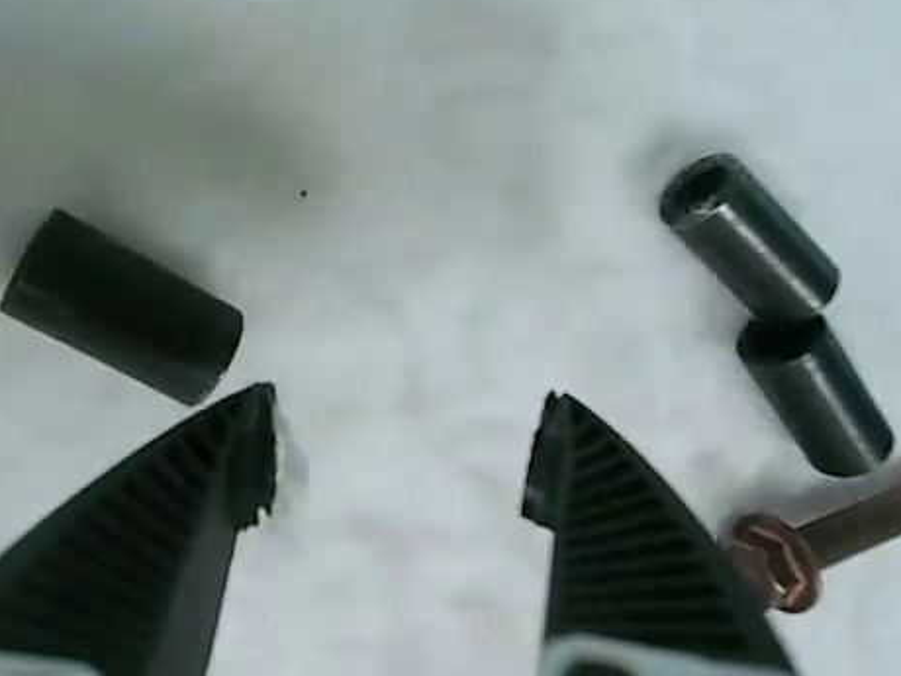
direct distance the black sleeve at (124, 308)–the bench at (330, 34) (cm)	6
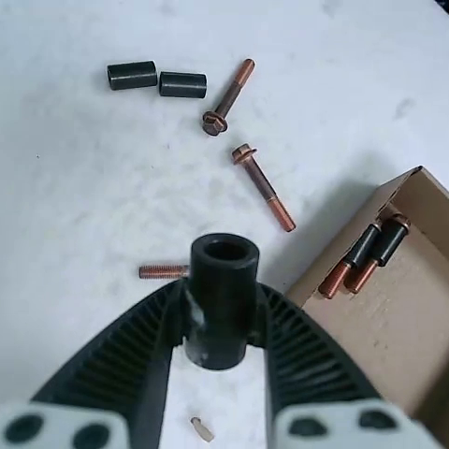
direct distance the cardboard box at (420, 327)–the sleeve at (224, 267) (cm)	27
